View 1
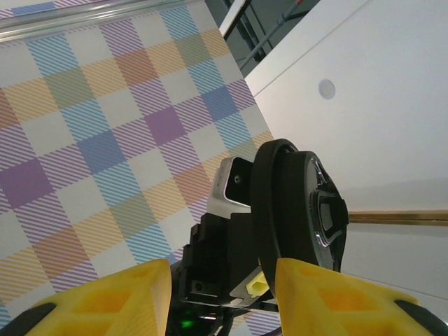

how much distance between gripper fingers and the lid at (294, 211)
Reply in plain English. Around 2.1 in, I'd say.
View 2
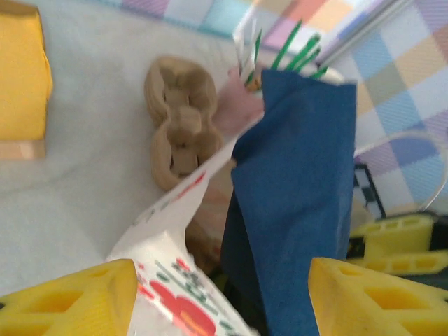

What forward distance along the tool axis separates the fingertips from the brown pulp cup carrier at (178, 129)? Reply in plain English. Close to 12.3 in.
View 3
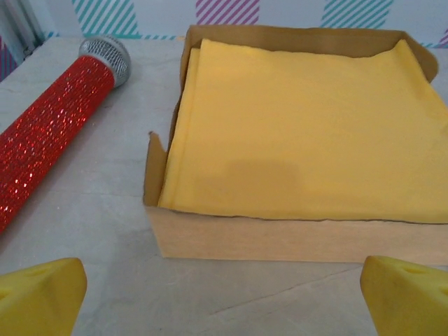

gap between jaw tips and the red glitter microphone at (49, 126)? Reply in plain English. The fingertips are 7.1 in from the red glitter microphone at (49, 126).
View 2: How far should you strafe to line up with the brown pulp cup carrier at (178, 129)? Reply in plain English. 2.3 in left.
